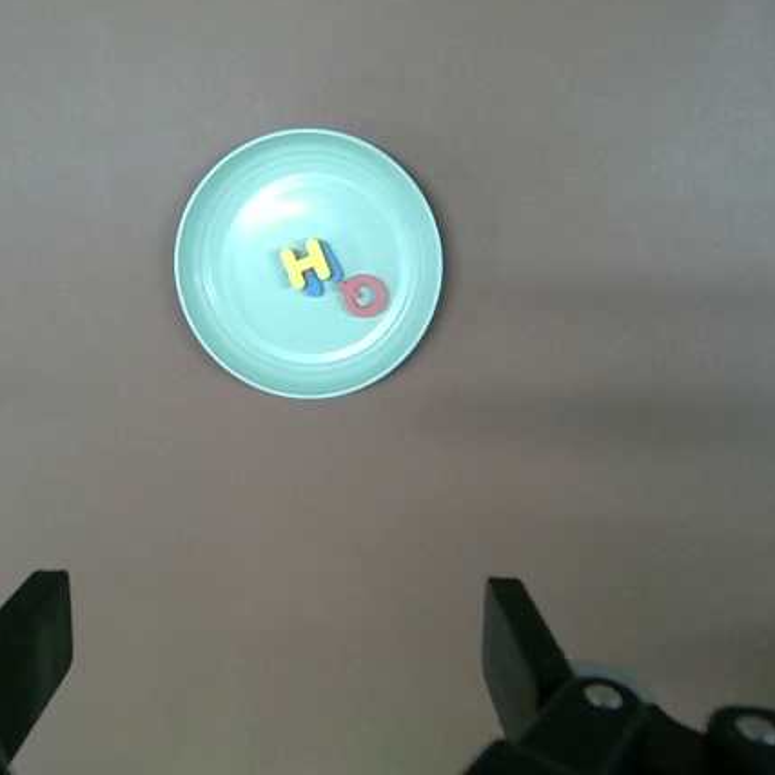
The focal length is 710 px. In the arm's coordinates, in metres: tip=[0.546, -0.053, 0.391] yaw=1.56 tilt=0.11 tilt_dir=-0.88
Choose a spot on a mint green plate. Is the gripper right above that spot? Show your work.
Mint green plate: at (323, 338)
Where the gripper would land: (353, 346)
Offset right in the image ≈ -0.023 m
Offset up in the image ≈ 0.006 m
Image right, in the arm's axes = (cos(yaw), sin(yaw)) = (cos(1.56), sin(1.56)) = (0.011, 1.000)
Image up, in the arm's axes = (-sin(yaw), cos(yaw)) = (-1.000, 0.011)
Move = offset right × image right + offset up × image up = -0.023 × (0.011, 1.000) + 0.006 × (-1.000, 0.011) = (-0.006, -0.023) m
New position = tip + move = (0.546, -0.053) + (-0.006, -0.023) = (0.540, -0.076) m
Distance to move = √((-0.006)² + (-0.023)²) = 0.024 m
Lined up (within 0.02 m)? 0.024 ≥ 0.02, so no
